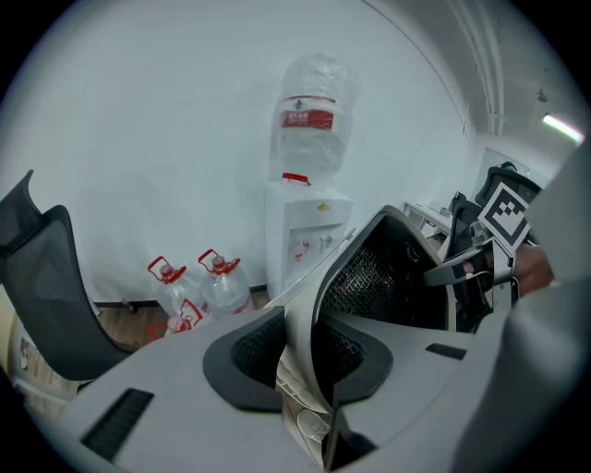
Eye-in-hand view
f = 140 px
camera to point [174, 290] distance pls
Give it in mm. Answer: Roughly 515 mm from the viewpoint.
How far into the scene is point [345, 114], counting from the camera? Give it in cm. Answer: The camera is 34.6 cm from point [345, 114].
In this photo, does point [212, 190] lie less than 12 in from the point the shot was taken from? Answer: no
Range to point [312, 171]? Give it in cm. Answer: Estimated at 44.4 cm.
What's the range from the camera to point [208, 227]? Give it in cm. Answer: Maybe 63.0 cm.
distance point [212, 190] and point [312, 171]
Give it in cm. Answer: Straight line: 44.0 cm.
